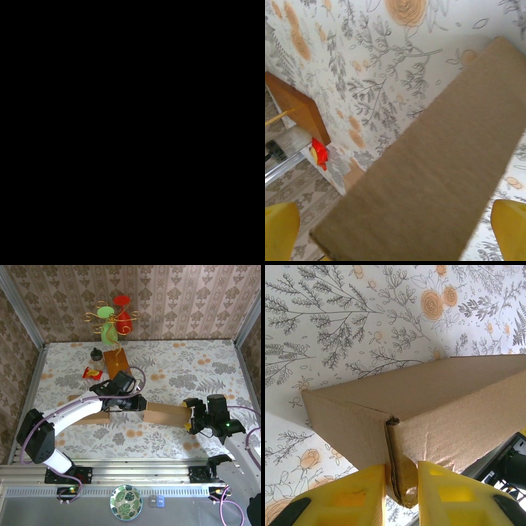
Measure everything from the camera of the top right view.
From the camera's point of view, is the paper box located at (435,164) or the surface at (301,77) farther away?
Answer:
The surface at (301,77)
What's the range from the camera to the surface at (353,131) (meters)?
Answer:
Approx. 0.368 meters
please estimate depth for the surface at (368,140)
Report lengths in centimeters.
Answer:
Approx. 34.8 centimeters
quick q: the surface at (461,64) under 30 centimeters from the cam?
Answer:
Yes
